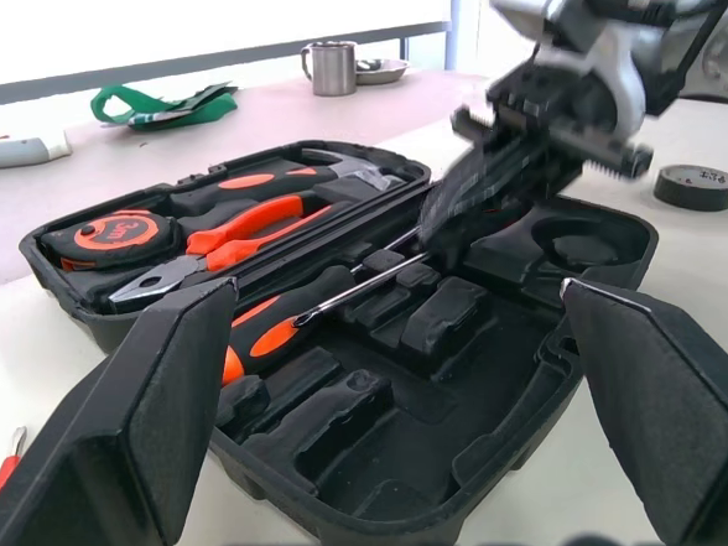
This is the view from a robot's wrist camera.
I need to know which of the spot at (x=43, y=56) and the tape measure located at (x=121, y=233) is farther from the camera.
Answer: The spot at (x=43, y=56)
Could you estimate how far the spot at (x=6, y=341) is from the camera?
Answer: 23.2 cm
distance camera the spot at (x=312, y=76)
Answer: 69.9 cm
